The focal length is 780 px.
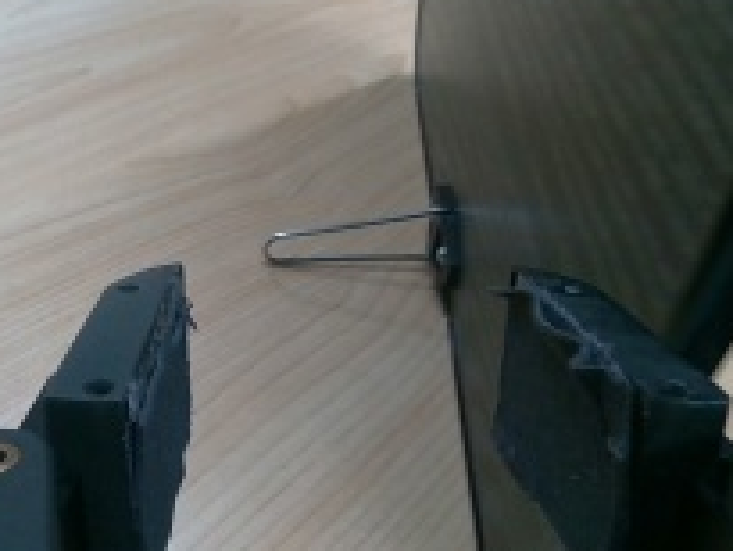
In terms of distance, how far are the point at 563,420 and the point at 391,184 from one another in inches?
10.53

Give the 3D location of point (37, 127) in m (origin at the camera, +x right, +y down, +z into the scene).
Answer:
(-0.130, -0.059, 0.297)

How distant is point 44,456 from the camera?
67mm

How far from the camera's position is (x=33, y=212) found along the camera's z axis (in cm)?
26.7

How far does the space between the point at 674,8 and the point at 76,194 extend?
22.1 cm

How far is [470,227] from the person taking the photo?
0.267m

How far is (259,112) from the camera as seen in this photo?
1.160ft

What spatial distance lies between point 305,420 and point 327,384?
18 mm

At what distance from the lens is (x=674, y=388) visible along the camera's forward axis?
0.258 ft

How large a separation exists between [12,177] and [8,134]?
24mm

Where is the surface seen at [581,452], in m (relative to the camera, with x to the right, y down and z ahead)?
(0.023, 0.019, 0.087)

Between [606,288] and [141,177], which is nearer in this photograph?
[606,288]

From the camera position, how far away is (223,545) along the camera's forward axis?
21.2cm

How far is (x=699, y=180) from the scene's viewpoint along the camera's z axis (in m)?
0.109

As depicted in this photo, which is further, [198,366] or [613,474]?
[198,366]

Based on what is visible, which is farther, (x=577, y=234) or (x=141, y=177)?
(x=141, y=177)

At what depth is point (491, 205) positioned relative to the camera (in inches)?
9.25

